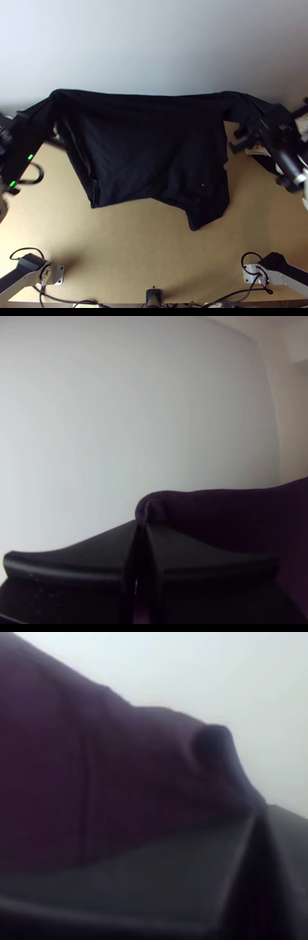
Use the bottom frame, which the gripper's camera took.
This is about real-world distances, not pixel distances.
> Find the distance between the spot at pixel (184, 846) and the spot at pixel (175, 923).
34 mm
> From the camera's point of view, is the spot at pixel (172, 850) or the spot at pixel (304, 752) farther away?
the spot at pixel (304, 752)
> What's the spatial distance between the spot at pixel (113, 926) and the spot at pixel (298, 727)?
574 mm
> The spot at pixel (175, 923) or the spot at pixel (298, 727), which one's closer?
the spot at pixel (175, 923)
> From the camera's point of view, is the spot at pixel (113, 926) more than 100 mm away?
no
